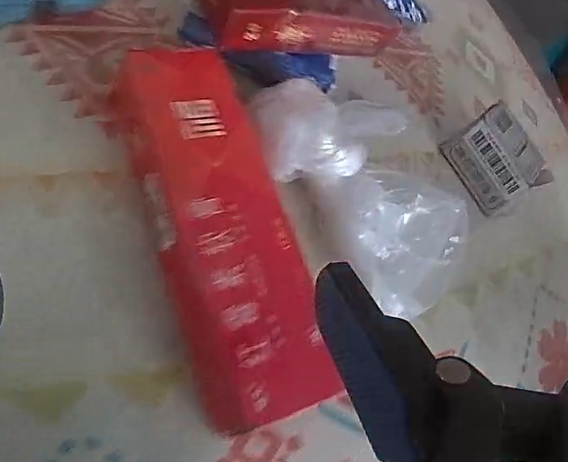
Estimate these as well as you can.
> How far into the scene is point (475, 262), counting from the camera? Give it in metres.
Roughly 0.244 metres.
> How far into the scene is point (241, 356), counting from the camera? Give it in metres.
Roughly 0.140 metres.
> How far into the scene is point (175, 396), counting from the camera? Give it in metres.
Roughly 0.150 metres.
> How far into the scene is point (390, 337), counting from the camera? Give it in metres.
Roughly 0.091 metres.
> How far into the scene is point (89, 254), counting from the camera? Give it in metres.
Roughly 0.154 metres.
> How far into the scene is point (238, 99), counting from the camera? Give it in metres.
Roughly 0.175 metres.
